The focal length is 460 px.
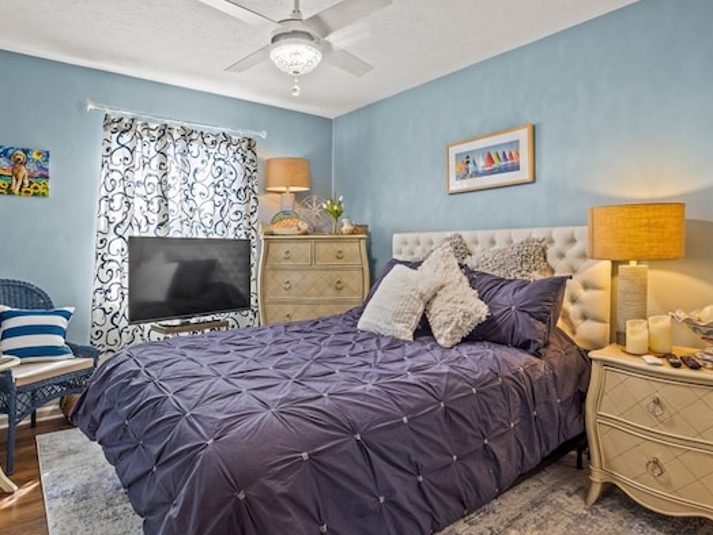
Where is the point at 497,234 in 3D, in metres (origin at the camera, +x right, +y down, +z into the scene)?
(1.00, -0.23, 3.32)

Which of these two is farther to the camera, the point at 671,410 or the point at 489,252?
the point at 489,252

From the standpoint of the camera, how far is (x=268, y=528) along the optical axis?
4.15 ft

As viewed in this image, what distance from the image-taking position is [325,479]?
1416mm

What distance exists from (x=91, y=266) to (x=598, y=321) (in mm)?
3666

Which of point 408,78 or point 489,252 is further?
point 408,78

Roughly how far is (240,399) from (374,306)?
1.40m

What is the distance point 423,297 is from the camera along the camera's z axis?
2.75 m

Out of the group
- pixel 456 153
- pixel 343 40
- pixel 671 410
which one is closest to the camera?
pixel 671 410

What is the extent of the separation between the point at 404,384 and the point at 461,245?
1.84 m

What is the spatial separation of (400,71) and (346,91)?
0.66 metres

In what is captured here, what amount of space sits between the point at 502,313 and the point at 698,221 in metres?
1.12

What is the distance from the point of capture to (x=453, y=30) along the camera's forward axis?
3.02 m

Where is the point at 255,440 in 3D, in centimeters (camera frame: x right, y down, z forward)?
(-30, 52, 136)

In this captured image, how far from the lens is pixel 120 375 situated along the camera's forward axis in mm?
2137

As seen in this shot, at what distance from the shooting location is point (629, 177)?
9.07ft

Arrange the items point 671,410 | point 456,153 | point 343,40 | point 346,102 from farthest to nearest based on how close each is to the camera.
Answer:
1. point 346,102
2. point 456,153
3. point 343,40
4. point 671,410

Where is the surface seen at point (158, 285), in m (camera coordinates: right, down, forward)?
(-1.61, 0.14, 3.67)

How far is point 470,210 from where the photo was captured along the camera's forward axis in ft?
12.0

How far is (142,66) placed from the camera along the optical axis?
139 inches

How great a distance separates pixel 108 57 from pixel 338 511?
3.54 meters

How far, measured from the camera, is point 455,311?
2.59m

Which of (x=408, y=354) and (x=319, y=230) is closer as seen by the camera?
(x=408, y=354)
